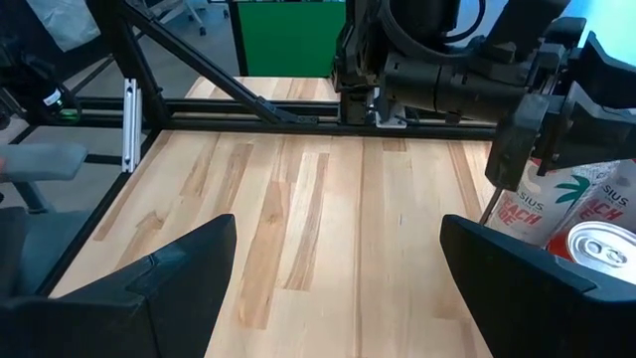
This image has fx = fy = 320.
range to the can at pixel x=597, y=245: 0.22 metres
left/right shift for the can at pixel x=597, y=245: 0.18 metres right
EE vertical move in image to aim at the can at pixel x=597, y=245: down
